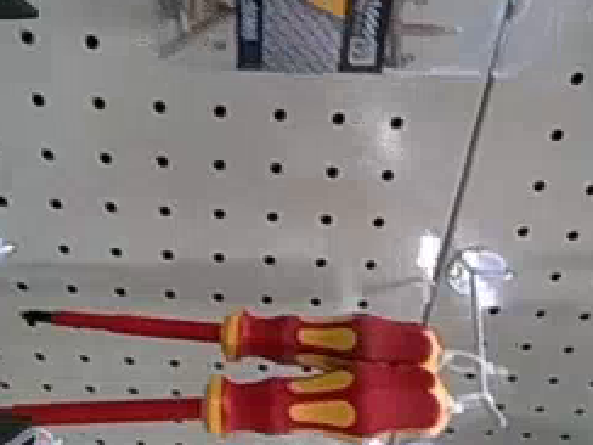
Q: Assess if point (419, 261) is at a larger distance from the camera than point (336, 329).
A: yes
Q: How far off is point (453, 83) from whoever took this picture?
A: 25.1 centimeters
Q: In this picture, how far from the camera is point (300, 178)?
A: 27.6 centimeters
Q: Could you estimate how far point (297, 390) is from the camera?
A: 21.6 centimeters
